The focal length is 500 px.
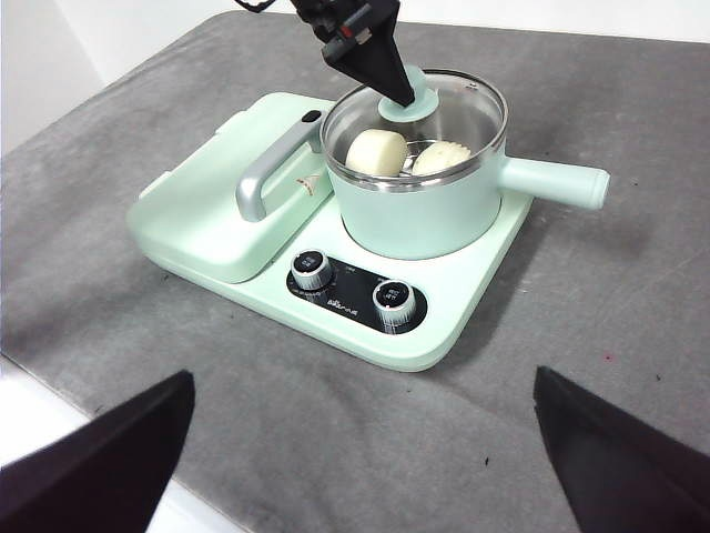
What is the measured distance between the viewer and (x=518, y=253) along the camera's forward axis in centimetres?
49.2

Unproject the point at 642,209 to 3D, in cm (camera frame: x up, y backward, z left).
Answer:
(5.5, -50.0, -27.7)

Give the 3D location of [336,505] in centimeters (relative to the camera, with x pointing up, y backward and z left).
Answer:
(-17.6, -36.8, 2.0)

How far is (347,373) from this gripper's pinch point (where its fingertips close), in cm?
32.2

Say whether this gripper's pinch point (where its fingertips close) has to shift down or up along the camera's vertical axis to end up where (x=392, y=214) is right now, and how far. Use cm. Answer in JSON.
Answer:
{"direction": "up", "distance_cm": 7.0}

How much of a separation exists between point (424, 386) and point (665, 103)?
0.47 m

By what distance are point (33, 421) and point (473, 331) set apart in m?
0.41

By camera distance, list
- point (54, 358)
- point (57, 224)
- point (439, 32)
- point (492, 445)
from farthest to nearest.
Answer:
point (439, 32)
point (57, 224)
point (54, 358)
point (492, 445)

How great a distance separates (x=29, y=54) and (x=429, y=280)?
1511 mm

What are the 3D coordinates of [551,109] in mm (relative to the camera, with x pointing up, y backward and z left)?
(197, -635, -237)

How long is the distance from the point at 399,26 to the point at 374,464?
0.76 m

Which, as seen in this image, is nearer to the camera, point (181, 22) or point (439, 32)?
point (439, 32)

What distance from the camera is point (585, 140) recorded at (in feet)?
1.92

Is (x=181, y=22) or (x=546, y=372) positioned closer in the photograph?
(x=546, y=372)

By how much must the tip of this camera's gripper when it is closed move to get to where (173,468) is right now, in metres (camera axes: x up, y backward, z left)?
(-0.016, 0.010, 0.044)

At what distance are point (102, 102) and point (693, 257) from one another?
0.92m

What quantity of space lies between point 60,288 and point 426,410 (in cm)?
45.0

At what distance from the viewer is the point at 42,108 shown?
1.47 meters

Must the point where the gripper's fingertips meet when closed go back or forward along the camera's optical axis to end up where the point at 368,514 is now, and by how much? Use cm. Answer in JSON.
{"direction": "forward", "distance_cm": 23.7}

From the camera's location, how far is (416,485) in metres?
0.37

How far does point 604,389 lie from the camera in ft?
1.27

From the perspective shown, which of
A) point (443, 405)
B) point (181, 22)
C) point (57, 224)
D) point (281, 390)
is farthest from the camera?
point (181, 22)

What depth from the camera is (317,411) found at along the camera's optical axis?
1.378 feet

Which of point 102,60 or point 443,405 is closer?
point 443,405

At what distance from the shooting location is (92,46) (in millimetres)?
1472

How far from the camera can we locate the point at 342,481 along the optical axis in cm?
37.9

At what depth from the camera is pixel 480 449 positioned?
0.38 metres
